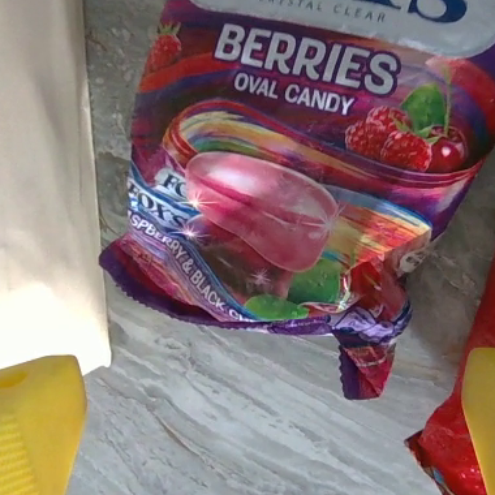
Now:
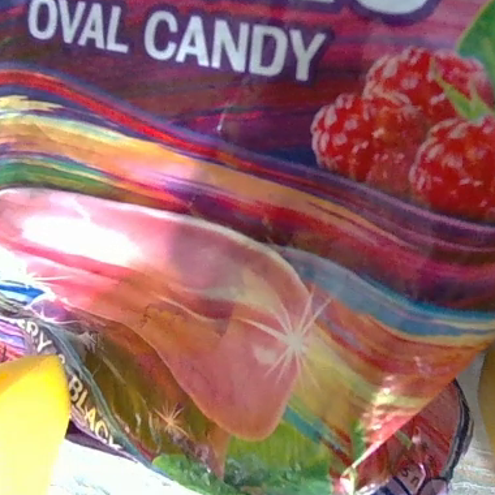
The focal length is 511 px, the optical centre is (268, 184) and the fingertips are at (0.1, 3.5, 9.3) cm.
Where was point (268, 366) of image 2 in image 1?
[315, 238]
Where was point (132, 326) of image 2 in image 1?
[240, 234]
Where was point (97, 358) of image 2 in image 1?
[214, 258]
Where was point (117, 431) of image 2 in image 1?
[224, 293]
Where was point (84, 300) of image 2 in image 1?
[220, 217]
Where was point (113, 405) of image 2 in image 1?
[223, 280]
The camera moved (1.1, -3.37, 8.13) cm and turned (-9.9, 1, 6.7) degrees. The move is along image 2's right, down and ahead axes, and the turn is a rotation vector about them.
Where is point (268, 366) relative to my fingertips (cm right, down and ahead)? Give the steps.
In image 1: (315, 238)
Lens distortion: small
Without the rotation = (315, 238) rotated by (9.9, -1, -6.7) degrees = (307, 144)
Shift in y = 144 − 366 = -222 px
Pixels from centre = 144 − 184 = -40 px
Depth = (focal length × move down − pixels from centre × move ahead) / shift = (511 × (-3.37) − (-40) × 8.13) / (-222) = (-1722.07 − (-325.2)) / (-222) = -1396.87 / (-222) = 6.3 cm
Right of the camera = (x − centre x) × depth / focal length = (268 − 268) × 6.3 / 511 = 0.0 cm
Down from the camera = (y − centre y) × depth / focal length = (366 − 184) × 6.3 / 511 = 2.2 cm
Offset = (right, down, depth) − fingertips = (0.0, 2.2, 6.3) − (0.1, 3.5, 9.3) = (-0.1, -1.3, -3.0) cm
Between the fingers? no
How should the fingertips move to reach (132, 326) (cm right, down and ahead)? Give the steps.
In image 1: (240, 234)
Lens distortion: small
Without the rotation = (240, 234) rotated by (9.9, -1, -6.7) degrees = (232, 149)
Shift in y = 149 − 326 = -177 px
Pixels from centre = 149 − 184 = -35 px
Depth = (focal length × move down − pixels from centre × move ahead) / shift = (511 × (-3.37) − (-35) × 8.13) / (-177) = (-1722.07 − (-284.55)) / (-177) = -1437.52 / (-177) = 8.1 cm
Right of the camera = (x − centre x) × depth / focal length = (132 − 268) × 8.1 / 511 = -2.2 cm
Down from the camera = (y − centre y) × depth / focal length = (326 − 184) × 8.1 / 511 = 2.3 cm
Offset = (right, down, depth) − fingertips = (-2.2, 2.3, 8.1) − (0.1, 3.5, 9.3) = (-2.3, -1.2, -1.2) cm
Between the fingers? maybe
